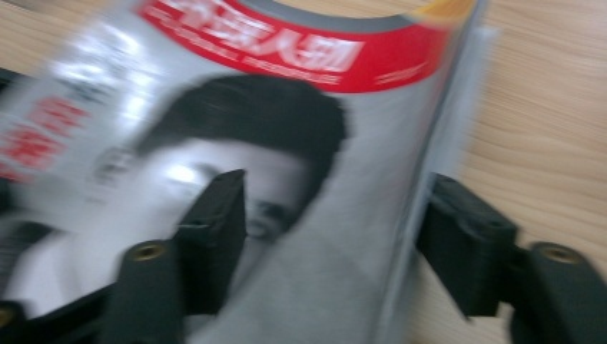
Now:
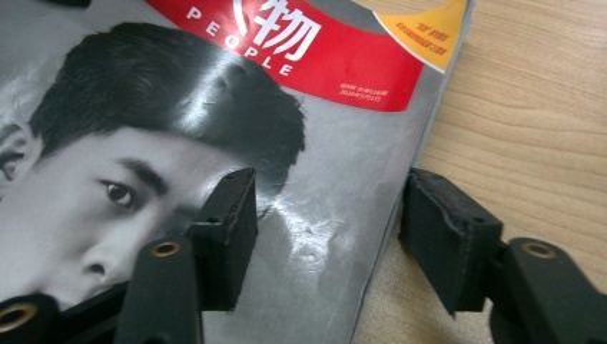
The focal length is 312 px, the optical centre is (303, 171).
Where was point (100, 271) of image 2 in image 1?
hidden
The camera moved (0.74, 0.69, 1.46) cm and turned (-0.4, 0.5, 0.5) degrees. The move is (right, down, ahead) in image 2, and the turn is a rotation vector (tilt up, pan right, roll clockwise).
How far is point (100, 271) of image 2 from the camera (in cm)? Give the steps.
Match in image 1: hidden, so can't triangulate
Depth by eye ≈ 9.3 cm
